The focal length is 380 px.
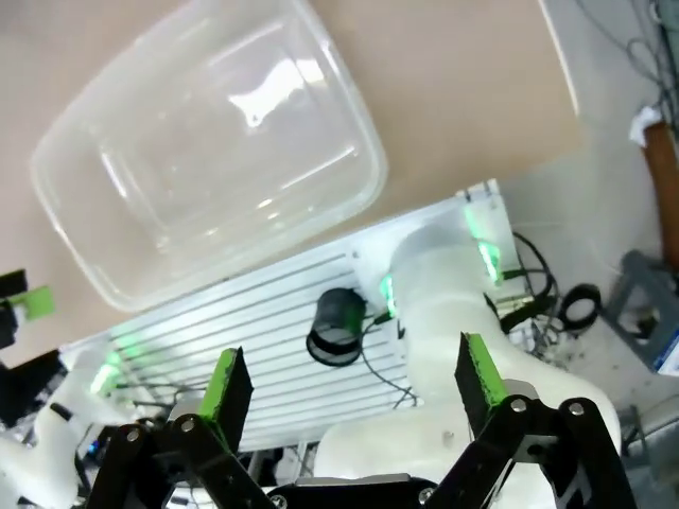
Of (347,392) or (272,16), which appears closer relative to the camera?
(272,16)

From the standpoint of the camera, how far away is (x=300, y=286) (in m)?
0.62

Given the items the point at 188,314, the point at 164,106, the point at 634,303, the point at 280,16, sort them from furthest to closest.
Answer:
1. the point at 634,303
2. the point at 188,314
3. the point at 164,106
4. the point at 280,16

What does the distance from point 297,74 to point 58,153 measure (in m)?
0.26

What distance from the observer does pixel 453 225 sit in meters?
0.52

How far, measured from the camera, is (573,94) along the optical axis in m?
0.31

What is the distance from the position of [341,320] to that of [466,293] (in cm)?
21.2

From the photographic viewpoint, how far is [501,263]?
1.703 ft

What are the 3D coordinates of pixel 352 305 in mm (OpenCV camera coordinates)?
(20, 66, 588)

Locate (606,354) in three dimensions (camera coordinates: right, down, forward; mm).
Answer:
(1266, 438, 1497)

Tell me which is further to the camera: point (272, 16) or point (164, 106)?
point (164, 106)

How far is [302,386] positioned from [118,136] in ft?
1.80

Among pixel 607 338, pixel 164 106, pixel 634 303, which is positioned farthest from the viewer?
pixel 607 338

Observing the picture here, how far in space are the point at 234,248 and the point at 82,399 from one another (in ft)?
1.96

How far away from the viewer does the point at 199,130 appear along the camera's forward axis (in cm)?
36.8

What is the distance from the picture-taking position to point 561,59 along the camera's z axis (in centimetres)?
29.4

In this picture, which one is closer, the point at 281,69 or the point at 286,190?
the point at 281,69

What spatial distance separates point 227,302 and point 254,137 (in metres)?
0.36

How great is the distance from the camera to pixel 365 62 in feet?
1.05

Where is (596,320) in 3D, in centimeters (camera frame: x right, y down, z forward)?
(112.3, 25.5, 142.0)

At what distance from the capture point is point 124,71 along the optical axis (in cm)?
34.1

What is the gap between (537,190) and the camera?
1.19 metres

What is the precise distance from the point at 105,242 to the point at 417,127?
354 millimetres
